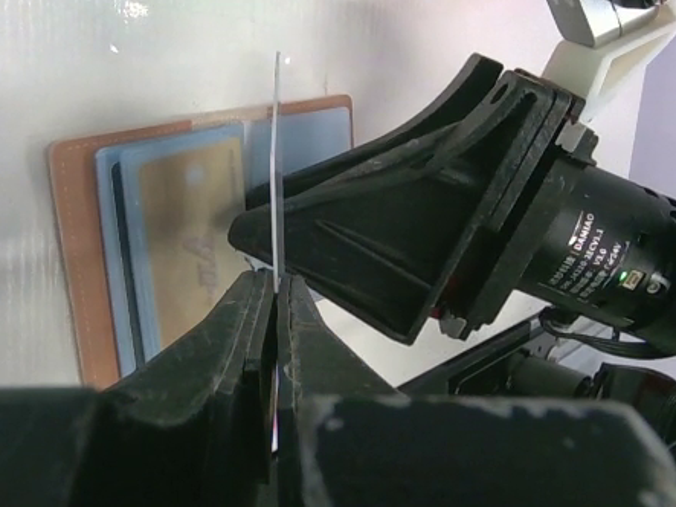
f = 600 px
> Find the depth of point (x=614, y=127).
approximately 61.8cm
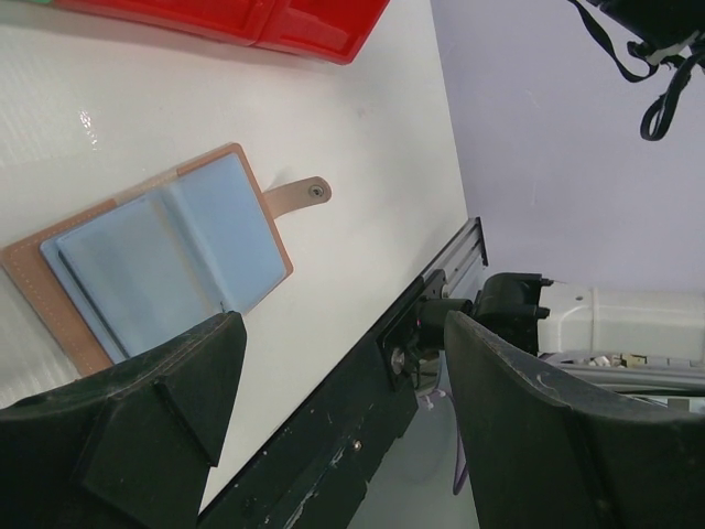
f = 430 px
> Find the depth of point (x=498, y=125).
approximately 67.9cm
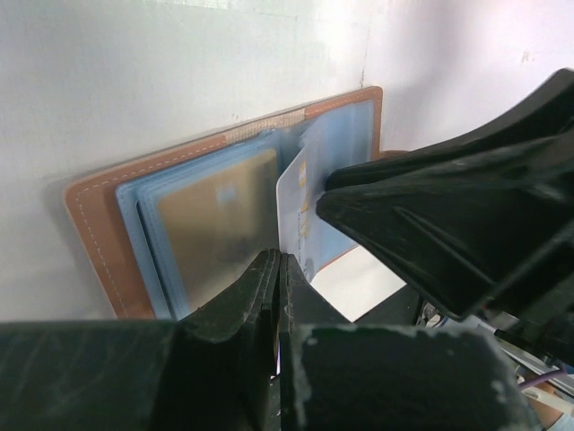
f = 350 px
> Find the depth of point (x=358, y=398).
approximately 3.0cm
